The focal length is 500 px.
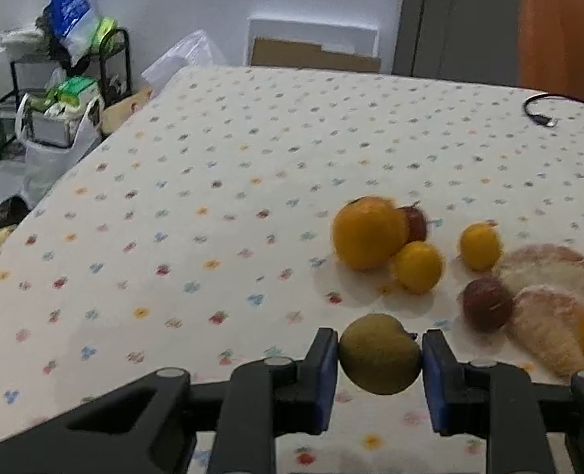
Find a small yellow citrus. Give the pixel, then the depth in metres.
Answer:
(418, 266), 0.233 metres

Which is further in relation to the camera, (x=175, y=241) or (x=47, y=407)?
(x=175, y=241)

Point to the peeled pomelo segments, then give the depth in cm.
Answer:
[555,296], 21.0 cm

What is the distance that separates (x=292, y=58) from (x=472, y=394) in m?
1.671

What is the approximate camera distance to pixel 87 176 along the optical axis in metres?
0.324

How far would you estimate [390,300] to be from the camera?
239 millimetres

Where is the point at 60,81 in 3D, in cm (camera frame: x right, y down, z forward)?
(-88.3, -55.6, 163.7)

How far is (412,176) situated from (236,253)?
14.7 cm

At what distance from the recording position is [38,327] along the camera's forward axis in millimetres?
213

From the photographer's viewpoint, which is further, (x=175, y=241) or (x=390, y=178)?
(x=390, y=178)

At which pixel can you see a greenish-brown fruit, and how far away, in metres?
[380, 352], 0.134 metres

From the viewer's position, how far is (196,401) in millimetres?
98

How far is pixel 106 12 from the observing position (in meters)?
1.669

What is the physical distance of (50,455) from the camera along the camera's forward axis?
0.066 meters

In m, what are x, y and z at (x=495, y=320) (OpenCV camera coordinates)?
(0.093, 0.040, 0.213)

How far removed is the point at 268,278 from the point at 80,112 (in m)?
1.481

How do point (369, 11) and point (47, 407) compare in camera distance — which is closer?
point (47, 407)

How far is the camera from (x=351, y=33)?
62.83 inches

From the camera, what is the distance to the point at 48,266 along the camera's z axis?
24.8cm

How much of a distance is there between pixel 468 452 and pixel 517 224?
6.95 inches
